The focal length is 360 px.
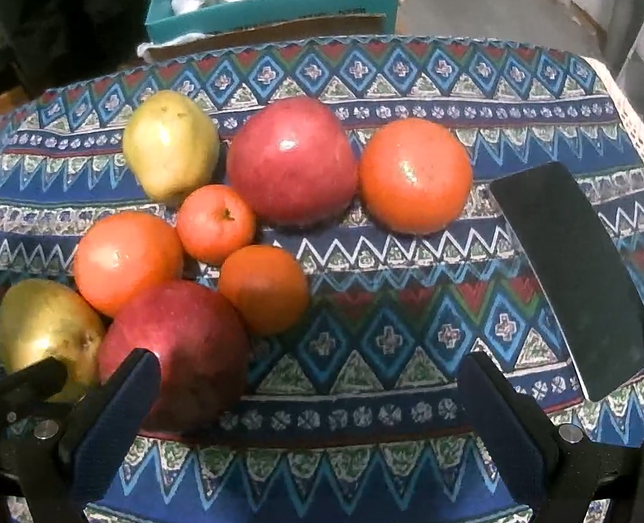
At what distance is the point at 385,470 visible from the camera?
15.7 cm

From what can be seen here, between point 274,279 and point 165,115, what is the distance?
12.0 centimetres

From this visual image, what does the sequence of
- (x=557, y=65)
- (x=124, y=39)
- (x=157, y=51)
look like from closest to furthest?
(x=557, y=65) → (x=157, y=51) → (x=124, y=39)

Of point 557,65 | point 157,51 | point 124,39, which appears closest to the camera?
point 557,65

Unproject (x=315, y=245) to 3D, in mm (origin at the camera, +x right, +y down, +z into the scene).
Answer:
(-4, -10, 223)

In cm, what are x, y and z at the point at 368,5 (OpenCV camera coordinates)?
(6.6, -34.8, 40.6)

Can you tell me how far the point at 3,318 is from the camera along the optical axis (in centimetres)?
13.3

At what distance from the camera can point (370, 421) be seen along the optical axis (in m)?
0.172

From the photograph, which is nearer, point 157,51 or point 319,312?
point 319,312

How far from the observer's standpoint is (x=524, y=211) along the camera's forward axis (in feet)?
0.702

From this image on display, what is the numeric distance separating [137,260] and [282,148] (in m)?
0.090

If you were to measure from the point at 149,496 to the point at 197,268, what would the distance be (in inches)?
5.45

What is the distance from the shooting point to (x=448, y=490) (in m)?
0.148

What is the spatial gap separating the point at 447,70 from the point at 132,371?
299 millimetres

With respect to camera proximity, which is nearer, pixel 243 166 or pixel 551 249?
pixel 243 166

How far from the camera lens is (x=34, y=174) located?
0.234m

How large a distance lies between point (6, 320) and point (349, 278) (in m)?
0.194

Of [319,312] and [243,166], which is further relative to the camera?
[319,312]

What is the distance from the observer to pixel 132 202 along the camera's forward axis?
0.237 metres

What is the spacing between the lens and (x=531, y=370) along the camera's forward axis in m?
0.178

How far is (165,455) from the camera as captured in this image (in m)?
0.162

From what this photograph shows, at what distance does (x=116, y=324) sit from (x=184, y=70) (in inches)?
9.25

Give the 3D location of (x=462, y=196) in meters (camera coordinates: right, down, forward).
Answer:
(0.077, -0.035, 0.187)
